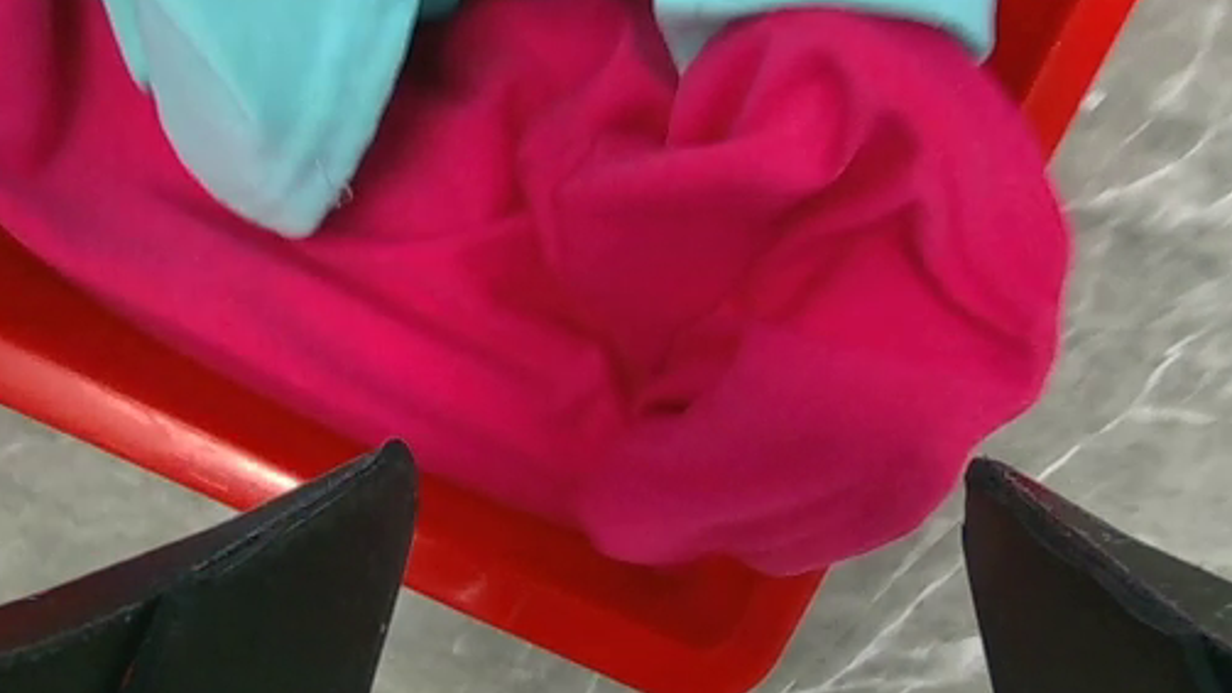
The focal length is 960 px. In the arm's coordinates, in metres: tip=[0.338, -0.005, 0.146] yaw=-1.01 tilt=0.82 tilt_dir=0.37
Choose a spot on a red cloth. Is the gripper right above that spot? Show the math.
Red cloth: at (731, 307)
Spot straight below the gripper: (645, 420)
Offset right in the picture ~ 0.020 m
Offset up in the picture ~ 0.024 m
Picture right, in the arm's axes = (cos(yaw), sin(yaw)) = (cos(-1.01), sin(-1.01)) = (0.532, -0.847)
Picture up, in the arm's axes = (-sin(yaw), cos(yaw)) = (0.847, 0.532)
Move = offset right * picture right + offset up * picture up = 0.020 * (0.532, -0.847) + 0.024 * (0.847, 0.532) = (0.031, -0.004) m
Target = tip + move = (0.338, -0.005) + (0.031, -0.004) = (0.369, -0.009) m
Distance to move = sqrt(0.031**2 + (-0.004)**2) = 0.031 m
Lined up (within 0.02 m)? 0.031 >= 0.02, so no
